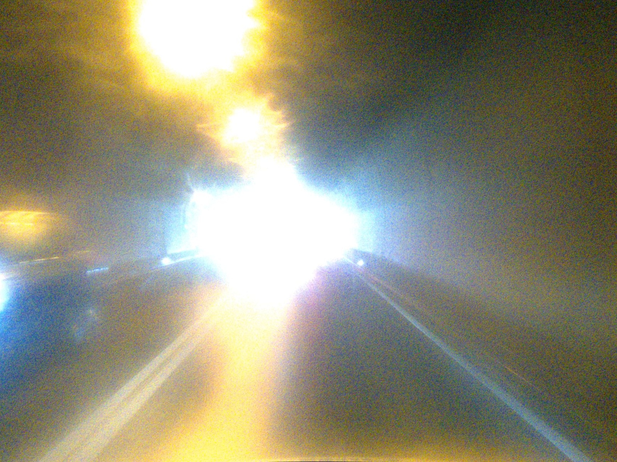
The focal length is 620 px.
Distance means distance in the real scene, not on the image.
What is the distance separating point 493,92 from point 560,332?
4.78m

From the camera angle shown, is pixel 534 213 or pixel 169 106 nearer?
pixel 534 213

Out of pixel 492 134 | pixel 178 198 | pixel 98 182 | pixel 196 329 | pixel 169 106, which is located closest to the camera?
pixel 196 329

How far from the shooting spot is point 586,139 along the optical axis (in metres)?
7.99

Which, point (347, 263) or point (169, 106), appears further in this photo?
point (347, 263)

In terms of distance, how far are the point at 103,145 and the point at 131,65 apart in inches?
271

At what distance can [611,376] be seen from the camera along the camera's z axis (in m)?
5.81

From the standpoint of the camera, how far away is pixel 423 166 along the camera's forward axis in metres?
18.3

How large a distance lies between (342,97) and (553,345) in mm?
11898

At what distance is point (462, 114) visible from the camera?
43.8 feet

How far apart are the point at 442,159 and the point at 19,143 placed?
1018 centimetres

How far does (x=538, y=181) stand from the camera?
9835 millimetres

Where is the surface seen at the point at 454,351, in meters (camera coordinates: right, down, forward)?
(1.85, 1.46, 7.87)

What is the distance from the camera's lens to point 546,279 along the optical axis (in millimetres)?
9094

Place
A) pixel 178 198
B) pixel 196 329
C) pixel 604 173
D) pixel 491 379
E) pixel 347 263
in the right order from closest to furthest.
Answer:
pixel 491 379 → pixel 604 173 → pixel 196 329 → pixel 347 263 → pixel 178 198

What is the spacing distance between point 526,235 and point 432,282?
18.4 ft

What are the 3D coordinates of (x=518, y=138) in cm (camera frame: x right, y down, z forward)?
(352, -149, 1037)

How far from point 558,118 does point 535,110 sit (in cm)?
90

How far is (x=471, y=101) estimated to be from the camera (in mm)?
12455

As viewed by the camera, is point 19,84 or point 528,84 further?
point 19,84

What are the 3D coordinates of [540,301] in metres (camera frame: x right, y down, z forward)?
(3.41, 0.98, 9.09)

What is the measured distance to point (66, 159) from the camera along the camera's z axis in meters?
17.7

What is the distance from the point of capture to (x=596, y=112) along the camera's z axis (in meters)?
7.64
